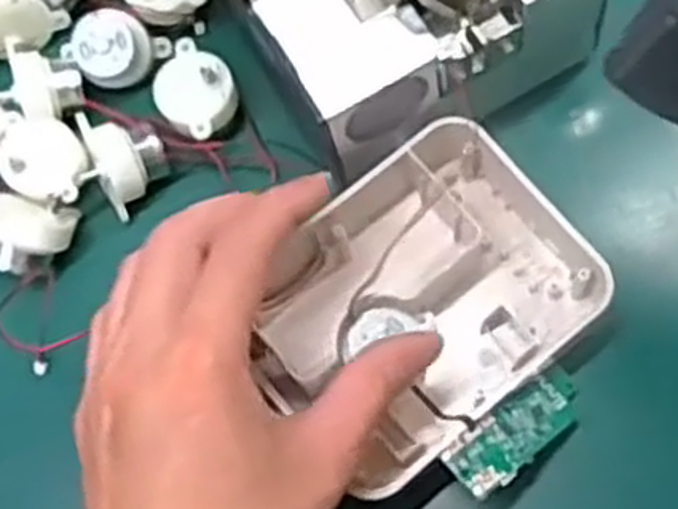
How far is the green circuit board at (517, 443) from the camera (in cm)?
40.0
